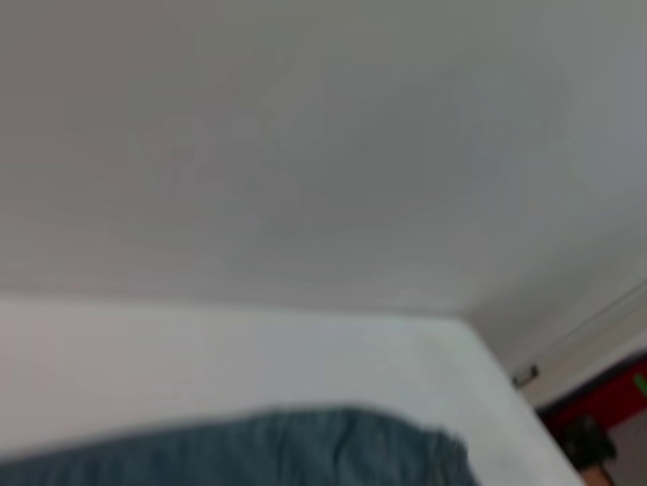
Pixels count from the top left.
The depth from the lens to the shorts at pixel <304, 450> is 46.7 centimetres.
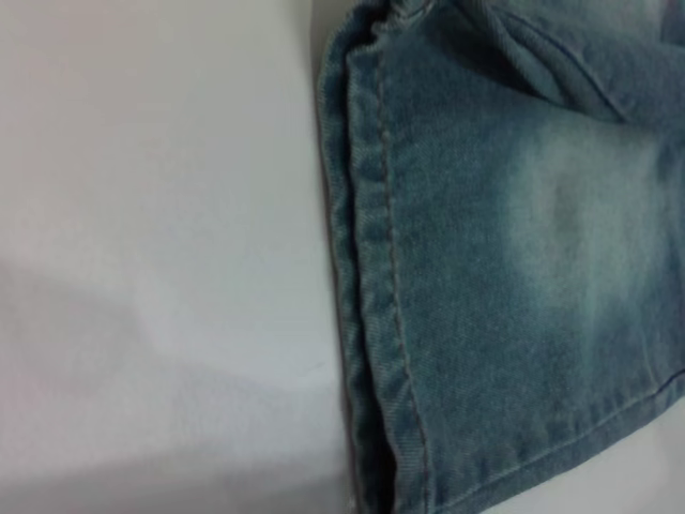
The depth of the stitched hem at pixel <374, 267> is 19.3 centimetres.
